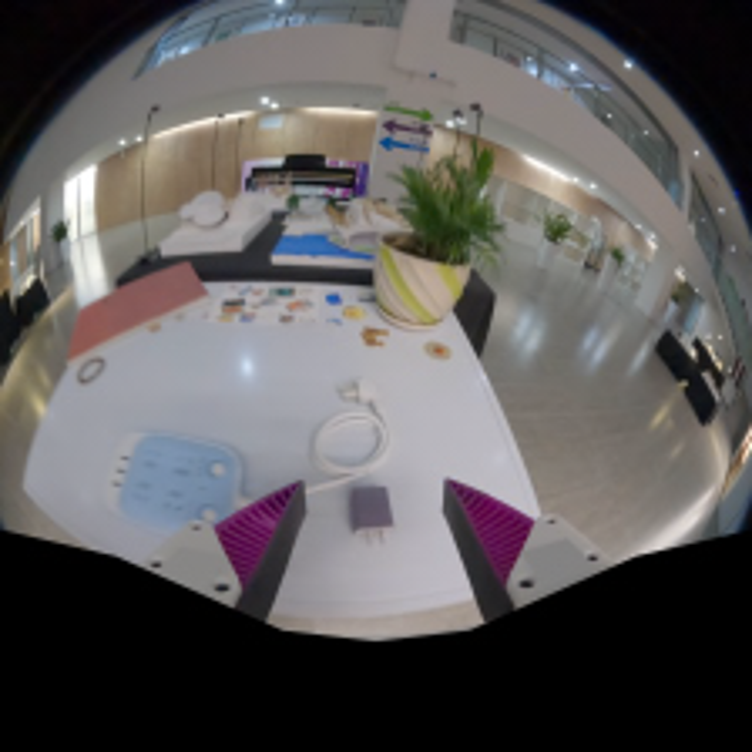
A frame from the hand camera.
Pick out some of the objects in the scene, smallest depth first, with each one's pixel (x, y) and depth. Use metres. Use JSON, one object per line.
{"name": "light blue power strip", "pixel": [159, 481], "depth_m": 0.224}
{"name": "dark gray power adapter", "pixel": [370, 511], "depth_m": 0.267}
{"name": "potted green plant", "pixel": [421, 273], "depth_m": 0.447}
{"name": "sticker sheet", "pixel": [266, 303], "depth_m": 0.553}
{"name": "potted green plant", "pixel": [555, 226], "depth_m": 3.623}

